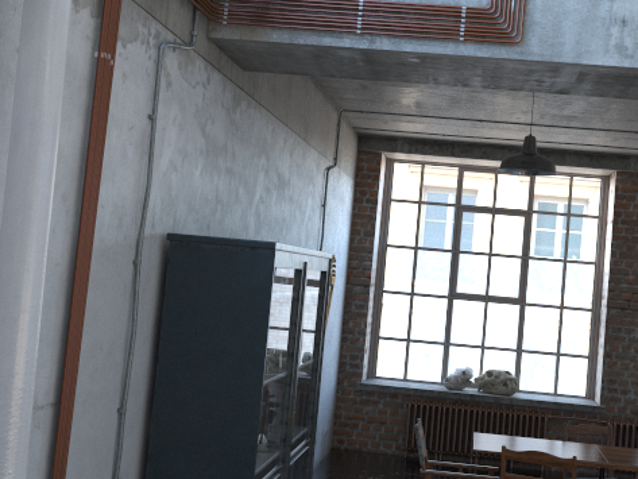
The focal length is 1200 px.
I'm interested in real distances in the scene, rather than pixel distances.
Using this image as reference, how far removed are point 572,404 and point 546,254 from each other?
2.04m

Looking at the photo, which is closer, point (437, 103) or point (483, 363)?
point (437, 103)

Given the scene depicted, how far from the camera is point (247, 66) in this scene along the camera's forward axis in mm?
7641

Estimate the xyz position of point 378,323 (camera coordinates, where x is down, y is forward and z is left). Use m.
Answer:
(1.08, 15.62, -0.78)

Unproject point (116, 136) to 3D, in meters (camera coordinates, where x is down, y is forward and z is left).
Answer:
(-0.45, 5.32, 0.89)

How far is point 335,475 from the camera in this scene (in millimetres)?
12968

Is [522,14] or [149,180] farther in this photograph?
[522,14]

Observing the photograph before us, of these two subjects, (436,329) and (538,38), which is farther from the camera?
(436,329)

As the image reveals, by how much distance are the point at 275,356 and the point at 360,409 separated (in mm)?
8423

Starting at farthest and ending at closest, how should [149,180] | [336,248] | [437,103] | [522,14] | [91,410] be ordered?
[336,248] → [437,103] → [522,14] → [149,180] → [91,410]

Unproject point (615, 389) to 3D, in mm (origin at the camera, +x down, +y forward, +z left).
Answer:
(1817, 14495, -3604)

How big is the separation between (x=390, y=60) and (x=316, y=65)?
61 centimetres

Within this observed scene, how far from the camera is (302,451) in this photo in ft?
26.2

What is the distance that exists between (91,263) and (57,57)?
1517 millimetres

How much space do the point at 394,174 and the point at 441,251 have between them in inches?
46.8

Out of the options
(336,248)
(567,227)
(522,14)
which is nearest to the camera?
(522,14)

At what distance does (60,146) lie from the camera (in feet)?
15.2

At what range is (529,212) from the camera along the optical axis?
1545 centimetres

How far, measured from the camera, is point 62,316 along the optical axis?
16.0 feet

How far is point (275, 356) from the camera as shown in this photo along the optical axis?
664 cm

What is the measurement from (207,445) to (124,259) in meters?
1.12

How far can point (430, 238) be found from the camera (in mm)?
15642

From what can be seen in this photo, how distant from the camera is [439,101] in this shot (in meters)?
11.6
